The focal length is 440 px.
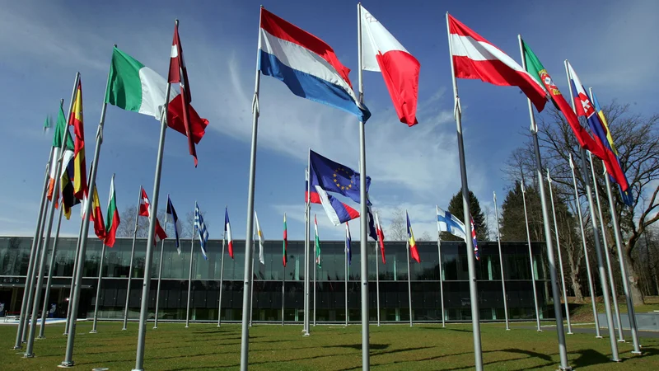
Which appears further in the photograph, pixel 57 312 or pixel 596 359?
pixel 57 312

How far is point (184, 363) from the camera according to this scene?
1452 centimetres

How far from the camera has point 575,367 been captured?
13664 millimetres

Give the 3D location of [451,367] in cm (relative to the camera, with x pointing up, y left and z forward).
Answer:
(-571, -382, 1380)

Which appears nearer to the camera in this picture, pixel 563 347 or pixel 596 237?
pixel 563 347

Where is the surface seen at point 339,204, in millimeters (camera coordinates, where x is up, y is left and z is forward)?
(-779, -433, 18469)

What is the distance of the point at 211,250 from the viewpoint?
47750mm

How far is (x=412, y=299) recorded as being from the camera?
46156 millimetres

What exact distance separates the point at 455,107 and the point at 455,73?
96 centimetres

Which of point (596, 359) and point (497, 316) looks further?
point (497, 316)

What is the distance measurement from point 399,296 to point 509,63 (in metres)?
38.4

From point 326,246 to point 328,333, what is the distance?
19.7 m

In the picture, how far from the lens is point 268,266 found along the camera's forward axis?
46.9 meters

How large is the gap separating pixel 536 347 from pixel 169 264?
126 feet

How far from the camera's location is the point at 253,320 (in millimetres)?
45344

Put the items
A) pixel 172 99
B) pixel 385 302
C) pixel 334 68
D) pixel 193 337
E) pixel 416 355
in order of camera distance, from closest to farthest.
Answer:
1. pixel 334 68
2. pixel 172 99
3. pixel 416 355
4. pixel 193 337
5. pixel 385 302

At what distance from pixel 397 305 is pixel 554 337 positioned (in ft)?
74.0

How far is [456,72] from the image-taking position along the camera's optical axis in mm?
11914

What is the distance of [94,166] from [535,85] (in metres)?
13.8

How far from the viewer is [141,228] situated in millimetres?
69750

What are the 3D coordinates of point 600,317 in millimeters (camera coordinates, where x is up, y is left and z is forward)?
(-10446, -21446, 34719)

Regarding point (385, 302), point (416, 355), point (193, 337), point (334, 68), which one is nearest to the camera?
point (334, 68)

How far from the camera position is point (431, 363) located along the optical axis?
48.2 feet
